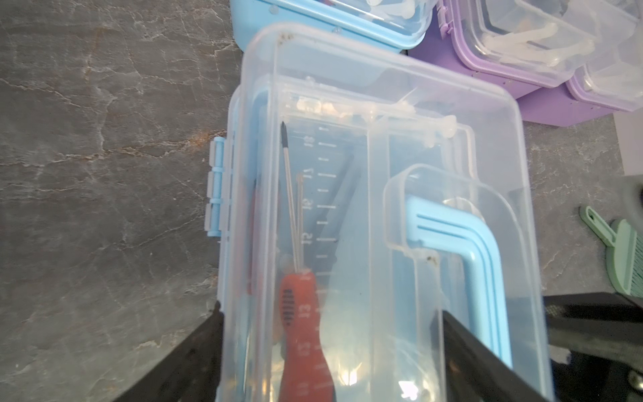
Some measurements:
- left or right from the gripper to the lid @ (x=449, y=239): Right
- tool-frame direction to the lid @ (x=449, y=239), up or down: Up
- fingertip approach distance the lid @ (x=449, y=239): 1 centimeter
